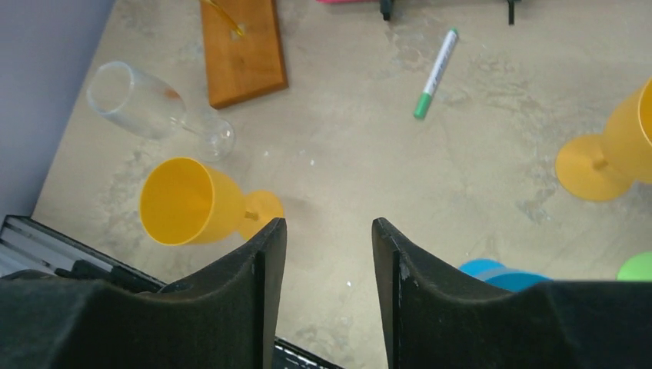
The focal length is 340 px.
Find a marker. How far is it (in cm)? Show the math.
Position in the image: (451, 38)
Opposite edges: (417, 118), (455, 28)
Span in the image = sqrt((455 - 417)**2 + (118 - 28)**2) = 98 px
True span ~ 12.5 cm
Depth = focal length * true span / span in the image = 340 * 12.5 / 98 = 43.4 cm
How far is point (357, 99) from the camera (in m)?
0.451
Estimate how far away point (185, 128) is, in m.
0.522
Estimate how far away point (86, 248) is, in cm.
54.7
